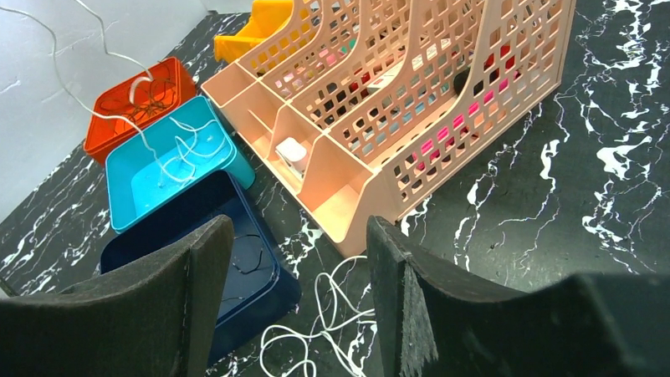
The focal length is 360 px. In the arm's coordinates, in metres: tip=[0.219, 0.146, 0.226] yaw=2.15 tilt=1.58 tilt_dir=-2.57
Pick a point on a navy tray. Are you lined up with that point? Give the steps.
Navy tray: at (161, 228)
Spot straight below the gripper: (398, 355)
Offset right in the image ≈ -0.267 m
Offset up in the image ≈ 0.170 m
Image right, in the arm's axes = (cos(yaw), sin(yaw)) = (cos(2.15), sin(2.15)) = (-0.547, 0.837)
Image up, in the arm's axes = (-sin(yaw), cos(yaw)) = (-0.837, -0.547)
Move = offset right × image right + offset up × image up = -0.267 × (-0.547, 0.837) + 0.170 × (-0.837, -0.547) = (0.004, -0.316) m
Goal = tip + move = (0.219, 0.146) + (0.004, -0.316) = (0.223, -0.170) m
Length of the move = √(0.004² + (-0.316)²) = 0.316 m
Lined up (within 0.02 m)? 0.316 ≥ 0.02, so no
